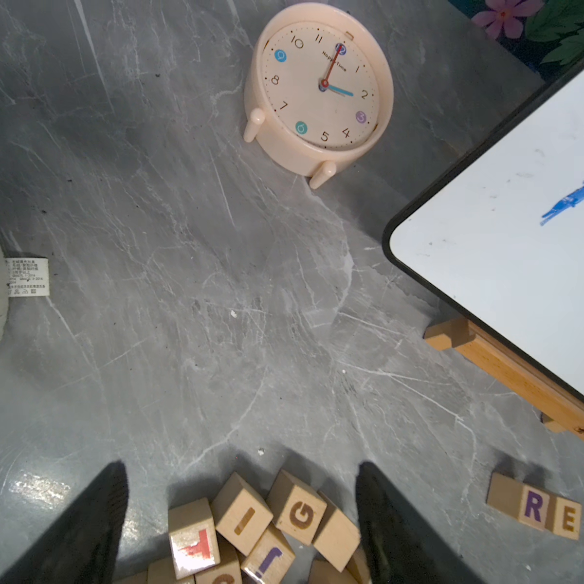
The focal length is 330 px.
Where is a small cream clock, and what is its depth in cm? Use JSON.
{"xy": [319, 82], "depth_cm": 26.9}
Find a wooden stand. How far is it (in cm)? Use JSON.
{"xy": [458, 335], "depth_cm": 26.0}
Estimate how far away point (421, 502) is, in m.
0.287
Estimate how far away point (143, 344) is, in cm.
24.4
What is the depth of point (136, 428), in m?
0.237
